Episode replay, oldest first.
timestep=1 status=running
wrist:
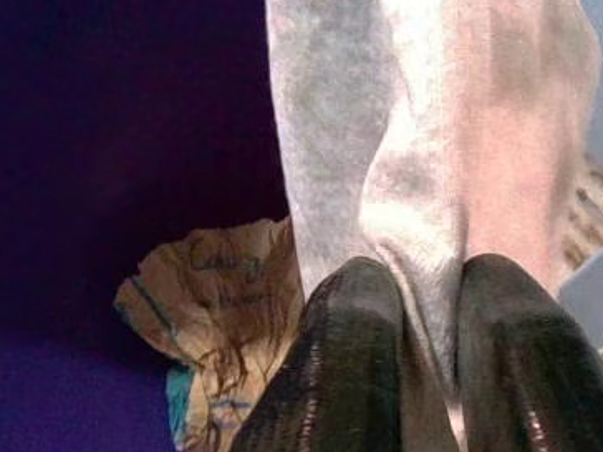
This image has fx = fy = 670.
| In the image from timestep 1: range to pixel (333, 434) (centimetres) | 6.2 |
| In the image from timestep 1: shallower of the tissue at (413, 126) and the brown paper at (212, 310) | tissue |
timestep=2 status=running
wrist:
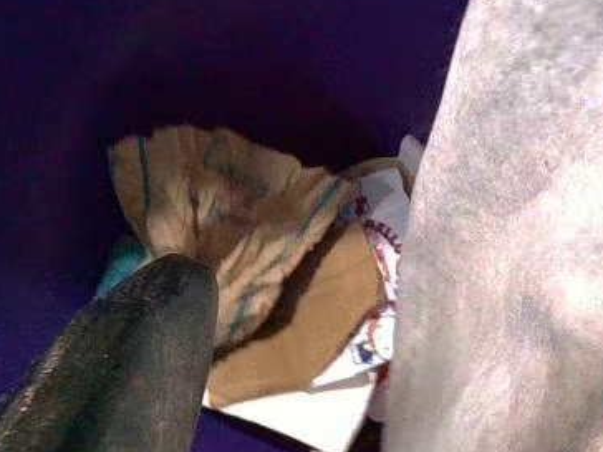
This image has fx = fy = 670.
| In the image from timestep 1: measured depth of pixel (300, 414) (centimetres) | 6.4 |
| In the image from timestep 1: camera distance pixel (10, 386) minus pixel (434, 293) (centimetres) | 27.0 |
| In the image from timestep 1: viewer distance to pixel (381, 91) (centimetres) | 10.3 |
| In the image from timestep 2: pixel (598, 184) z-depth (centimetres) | 8.5 |
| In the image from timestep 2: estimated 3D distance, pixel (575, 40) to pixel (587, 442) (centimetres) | 5.6 |
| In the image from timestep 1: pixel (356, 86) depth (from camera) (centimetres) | 10.6 |
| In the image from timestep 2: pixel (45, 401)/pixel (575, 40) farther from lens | pixel (575, 40) |
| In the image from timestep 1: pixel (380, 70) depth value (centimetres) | 10.2 |
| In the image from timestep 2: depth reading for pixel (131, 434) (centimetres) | 7.1 |
